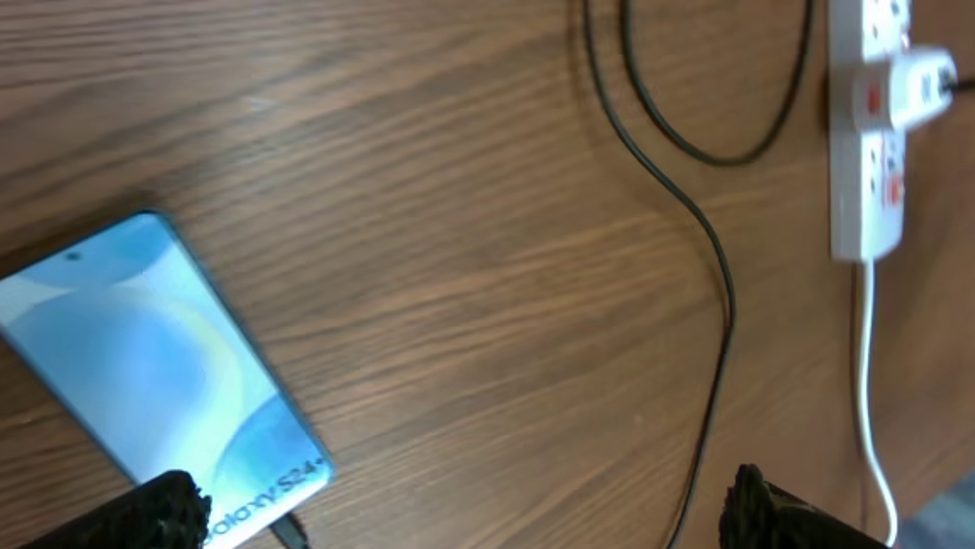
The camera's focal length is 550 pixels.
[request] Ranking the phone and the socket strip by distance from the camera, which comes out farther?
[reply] The socket strip.
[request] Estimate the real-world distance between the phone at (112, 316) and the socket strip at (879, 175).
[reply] 50.7cm.
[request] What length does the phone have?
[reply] 15.6cm.
